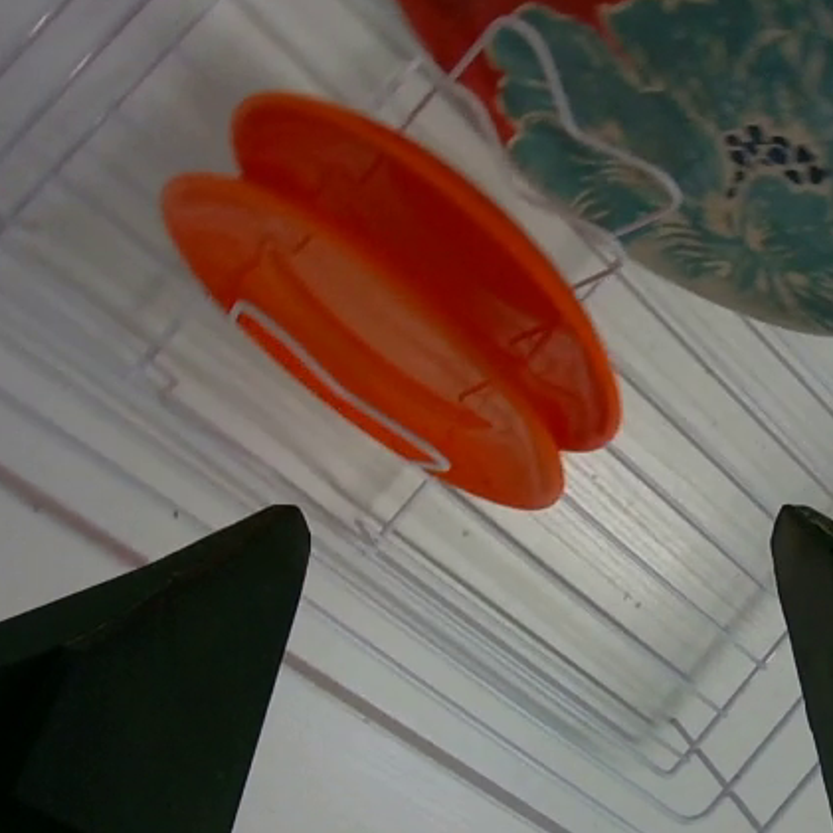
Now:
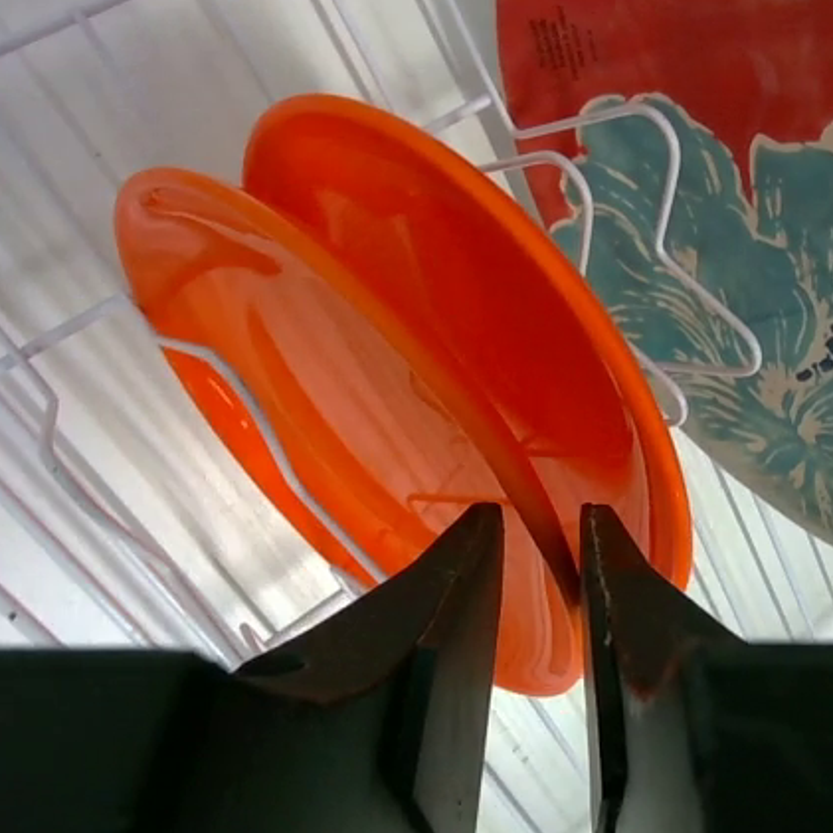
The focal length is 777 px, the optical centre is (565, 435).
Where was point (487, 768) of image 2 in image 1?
[605, 616]
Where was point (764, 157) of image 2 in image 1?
[615, 21]
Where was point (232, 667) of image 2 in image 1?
[370, 565]
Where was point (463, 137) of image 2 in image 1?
[418, 98]
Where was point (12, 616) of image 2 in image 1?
hidden
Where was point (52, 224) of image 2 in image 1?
[146, 265]
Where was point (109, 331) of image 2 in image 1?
[207, 331]
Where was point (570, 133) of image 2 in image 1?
[480, 61]
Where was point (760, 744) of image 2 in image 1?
on the gripper
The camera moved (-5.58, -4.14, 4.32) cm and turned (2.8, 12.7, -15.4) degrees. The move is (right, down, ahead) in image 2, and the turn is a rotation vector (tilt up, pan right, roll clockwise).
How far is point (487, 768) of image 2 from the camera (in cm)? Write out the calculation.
Match in image 1: (605, 616)
Lens distortion: small
With the camera's turn undone = (605, 616) rotated by (-2.8, -12.7, 15.4) degrees = (376, 641)
Disparity in y = 641 - 768 = -127 px
Pixels from centre = 641 - 435 = 206 px
Depth = (focal length * move down - pixels from centre * move ahead) / disparity = (777 * (-4.14) - 206 * 4.32) / (-127) = (-3216.78 - 889.92) / (-127) = -4106.7 / (-127) = 32.3 cm
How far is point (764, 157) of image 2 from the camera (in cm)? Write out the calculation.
Match in image 1: (615, 21)
Lens distortion: small
With the camera's turn undone = (615, 21) rotated by (-2.8, -12.7, 15.4) degrees = (546, 75)
Disparity in x = 546 - 764 = -218 px
Pixels from centre = 546 - 565 = -19 px
Depth = (focal length * move right - pixels from centre * move ahead) / disparity = (777 * (-5.58) - (-19) * 4.32) / (-218) = (-4335.66 - (-82.08)) / (-218) = -4253.58 / (-218) = 19.5 cm
